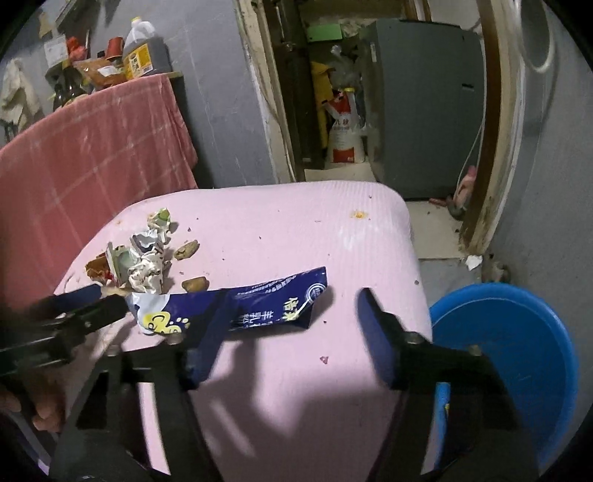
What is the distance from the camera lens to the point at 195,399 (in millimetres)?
94

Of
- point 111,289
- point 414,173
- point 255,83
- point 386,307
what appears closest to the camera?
point 386,307

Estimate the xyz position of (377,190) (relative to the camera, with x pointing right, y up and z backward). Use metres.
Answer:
(0.093, 0.050, -0.232)

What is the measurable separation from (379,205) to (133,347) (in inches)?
9.43

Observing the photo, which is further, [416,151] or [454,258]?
[416,151]

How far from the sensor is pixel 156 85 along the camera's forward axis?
0.391 meters

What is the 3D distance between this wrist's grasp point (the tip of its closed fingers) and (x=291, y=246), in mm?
60

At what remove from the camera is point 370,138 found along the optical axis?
3.966ft

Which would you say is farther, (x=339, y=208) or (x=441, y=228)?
(x=441, y=228)

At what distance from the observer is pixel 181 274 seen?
7.33 inches

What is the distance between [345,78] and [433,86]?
0.751 m

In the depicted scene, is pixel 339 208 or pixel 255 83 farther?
pixel 255 83

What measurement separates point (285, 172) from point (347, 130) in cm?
91.0

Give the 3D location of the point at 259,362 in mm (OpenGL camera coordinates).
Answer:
(-18, -70, -111)

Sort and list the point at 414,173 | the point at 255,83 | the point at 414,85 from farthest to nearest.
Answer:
1. the point at 414,173
2. the point at 414,85
3. the point at 255,83

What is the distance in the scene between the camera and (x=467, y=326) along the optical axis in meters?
0.228

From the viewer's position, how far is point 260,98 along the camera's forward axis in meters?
0.520

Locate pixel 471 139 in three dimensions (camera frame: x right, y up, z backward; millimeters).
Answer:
(802, 430, -714)

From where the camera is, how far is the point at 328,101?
126.5 cm

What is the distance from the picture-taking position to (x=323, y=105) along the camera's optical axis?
128.9 cm

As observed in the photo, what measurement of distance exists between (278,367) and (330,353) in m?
0.029

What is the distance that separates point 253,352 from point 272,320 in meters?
0.025

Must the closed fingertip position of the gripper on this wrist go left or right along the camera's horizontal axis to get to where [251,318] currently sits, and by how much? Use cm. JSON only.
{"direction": "left", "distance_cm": 2.4}

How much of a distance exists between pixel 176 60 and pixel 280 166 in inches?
18.41

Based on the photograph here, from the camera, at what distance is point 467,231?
28.25 inches

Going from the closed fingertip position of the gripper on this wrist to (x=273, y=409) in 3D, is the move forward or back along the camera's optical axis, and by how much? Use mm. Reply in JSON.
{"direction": "back", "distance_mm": 40}

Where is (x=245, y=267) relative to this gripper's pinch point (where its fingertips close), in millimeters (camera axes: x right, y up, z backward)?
(-38, 11, -47)
